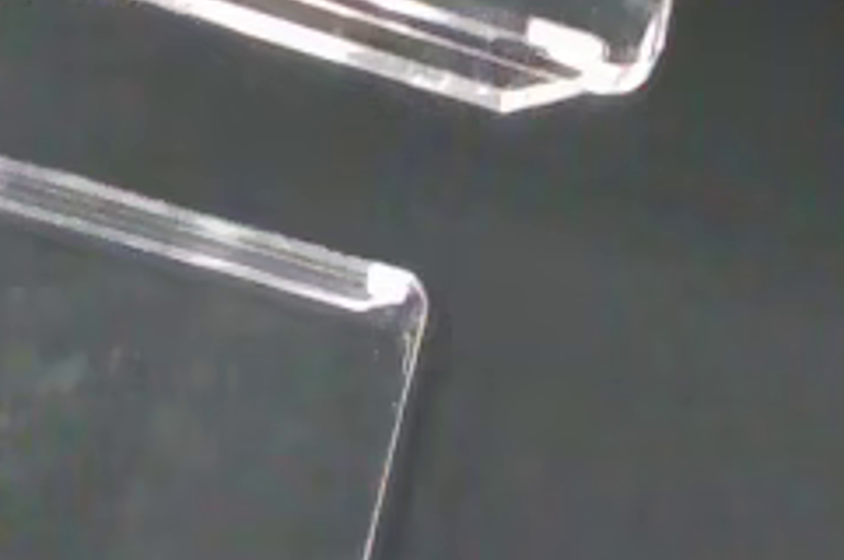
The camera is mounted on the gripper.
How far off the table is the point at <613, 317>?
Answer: 0 cm.
